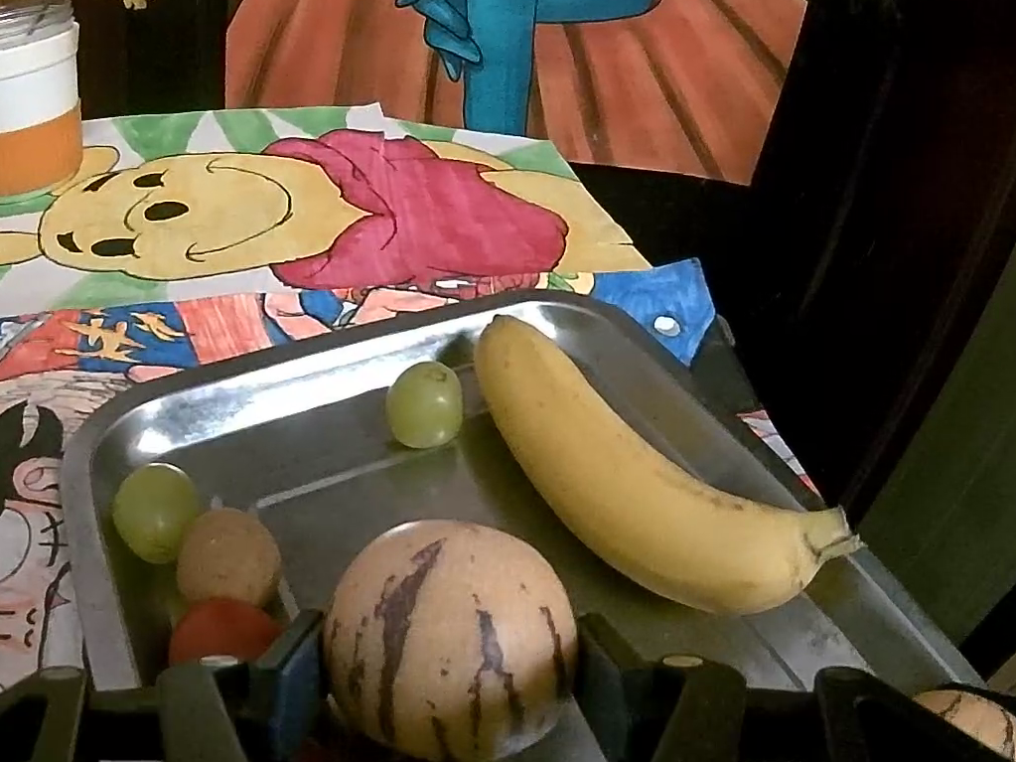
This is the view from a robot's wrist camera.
1. Please say whether the grape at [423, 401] is too wide for gripper fingers that open to 5 cm. Answer yes or no.
no
2. The metal tray at [280, 432] remains still. In the picture, must the banana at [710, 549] travel down or up to get to it?
up
3. Horizontally speaking, does the metal tray at [280, 432] need to move left or right to be in the middle of the image?
right
4. If someone slid the banana over to the grape, would it travel up or down in the frame?
up
